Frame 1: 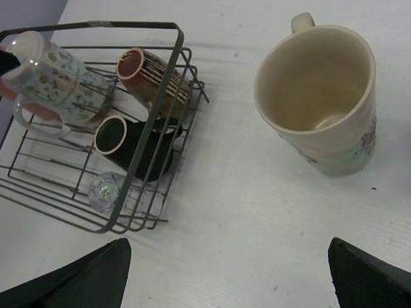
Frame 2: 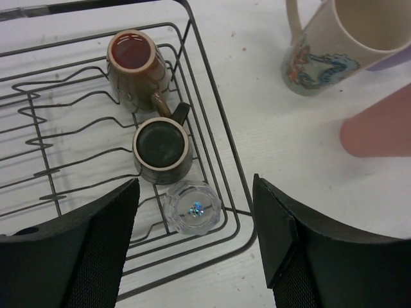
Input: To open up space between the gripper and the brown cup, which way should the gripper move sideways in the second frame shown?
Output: Right
